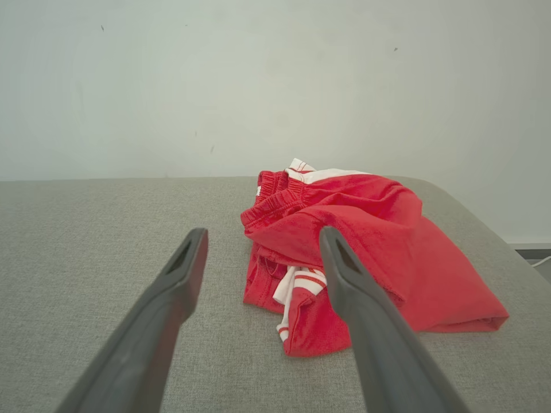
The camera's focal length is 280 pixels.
Input: Quick one: the point at (439, 355) nearer the lens than the point at (136, 155)? Return a boolean.
Output: True
Input: How far from the point at (136, 155) is the point at (439, 355)? (Unit: inches) Roughly is fine.
Output: 26 in.
Input: How far into the scene is the point at (276, 155), counting from the camera? (Unit: inches) Roughly is fine.
Output: 25 in.
Input: From the camera, how far is the point at (261, 19)? (Unit: inches) Roughly is fine.
Output: 20 in.
Input: Which is closer: the point at (30, 386), the point at (415, 85)?
Output: The point at (30, 386).
Input: Estimate the distance from the camera to the point at (242, 288). (Unit: inches) Roughly is fine.
Output: 10 in.
Input: What is the distance between the point at (276, 155) and the point at (242, 288), measured point to point? (Unit: inches) Roughly is fine.
Output: 17 in.
